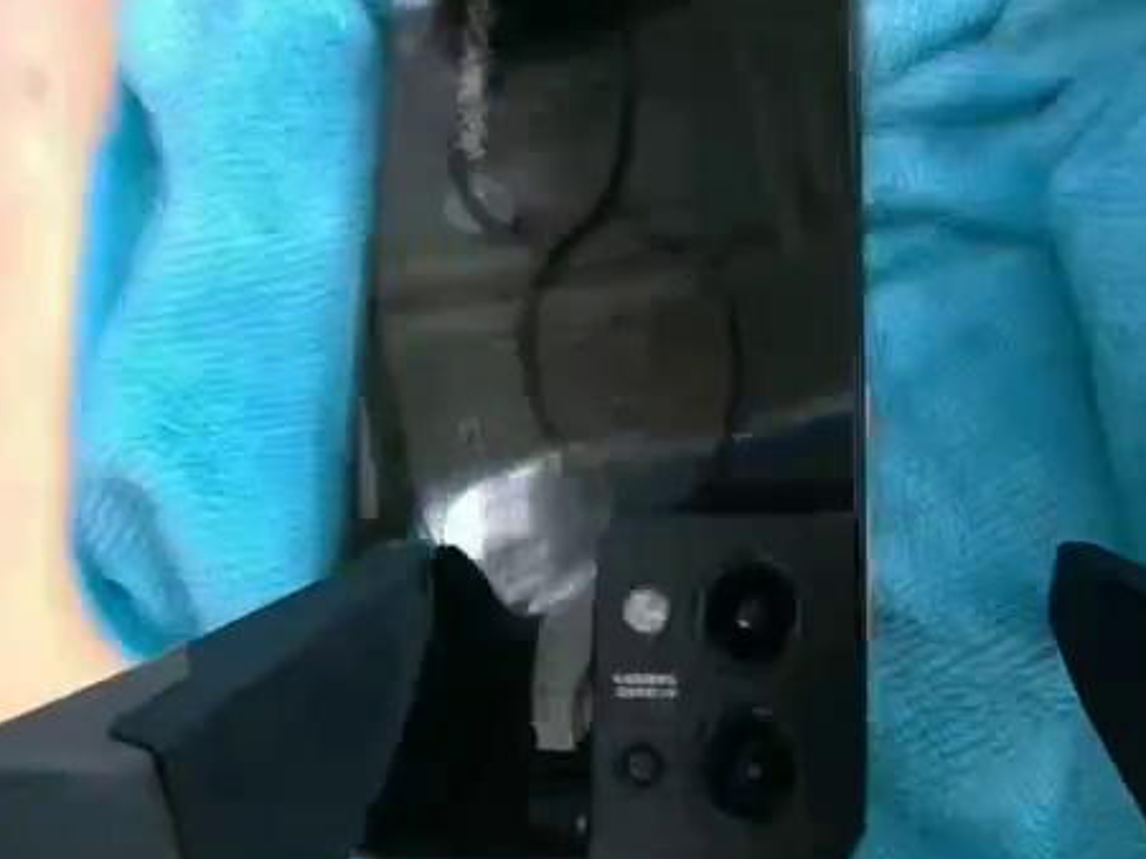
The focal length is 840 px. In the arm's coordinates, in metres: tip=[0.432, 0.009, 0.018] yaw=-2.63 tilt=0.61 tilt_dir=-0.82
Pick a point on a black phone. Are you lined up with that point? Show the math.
Black phone: at (608, 420)
Where the gripper would land, going straight down: (769, 590)
Offset right in the image ≈ -0.023 m
Offset up in the image ≈ 0.023 m
Image right, in the arm's axes = (cos(yaw), sin(yaw)) = (cos(-2.63), sin(-2.63)) = (-0.872, -0.490)
Image up, in the arm's axes = (-sin(yaw), cos(yaw)) = (0.490, -0.872)
Move = offset right * image right + offset up * image up = -0.023 * (-0.872, -0.490) + 0.023 * (0.490, -0.872) = (0.031, -0.009) m
Target = tip + move = (0.432, 0.009) + (0.031, -0.009) = (0.463, 0.000) m
Distance to move = sqrt(0.031^2 + (-0.009)^2) = 0.032 m
Lined up (within 0.02 m)? 0.032 >= 0.02, so no
